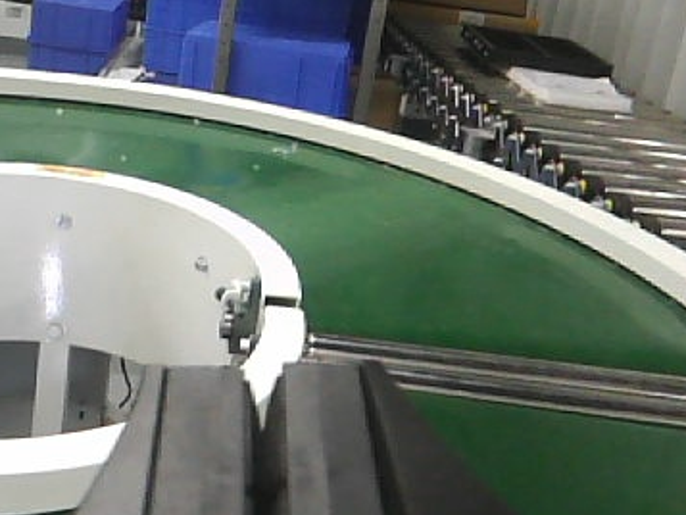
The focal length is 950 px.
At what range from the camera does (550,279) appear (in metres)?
1.215

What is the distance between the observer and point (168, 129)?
1.570 m

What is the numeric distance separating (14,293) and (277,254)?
0.385 metres

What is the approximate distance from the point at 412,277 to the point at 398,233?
0.151 meters

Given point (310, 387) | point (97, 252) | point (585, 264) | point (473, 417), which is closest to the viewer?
point (310, 387)

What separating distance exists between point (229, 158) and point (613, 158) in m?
0.919

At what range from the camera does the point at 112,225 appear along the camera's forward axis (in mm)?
1171

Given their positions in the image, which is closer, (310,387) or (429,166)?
(310,387)

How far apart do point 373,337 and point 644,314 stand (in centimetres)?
36.8

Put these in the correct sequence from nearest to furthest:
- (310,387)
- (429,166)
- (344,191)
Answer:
(310,387) → (344,191) → (429,166)

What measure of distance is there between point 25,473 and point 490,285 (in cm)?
67.8

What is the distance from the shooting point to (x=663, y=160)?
6.816 ft

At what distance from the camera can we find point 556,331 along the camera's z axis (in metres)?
1.077

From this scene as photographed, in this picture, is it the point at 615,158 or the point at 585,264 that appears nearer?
the point at 585,264

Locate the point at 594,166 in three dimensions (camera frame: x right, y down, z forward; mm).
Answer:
(502, -185, 1945)

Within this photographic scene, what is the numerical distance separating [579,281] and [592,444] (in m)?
0.398

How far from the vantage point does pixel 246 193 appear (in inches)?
52.59

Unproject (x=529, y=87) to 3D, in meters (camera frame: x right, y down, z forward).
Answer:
(0.500, -0.459, 2.574)

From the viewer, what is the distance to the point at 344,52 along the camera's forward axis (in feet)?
8.248

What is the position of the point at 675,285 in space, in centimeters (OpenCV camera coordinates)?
(40.5, 3.2, 121.5)

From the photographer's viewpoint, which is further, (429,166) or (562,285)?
(429,166)

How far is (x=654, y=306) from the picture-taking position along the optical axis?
3.899ft

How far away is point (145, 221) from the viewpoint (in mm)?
1158
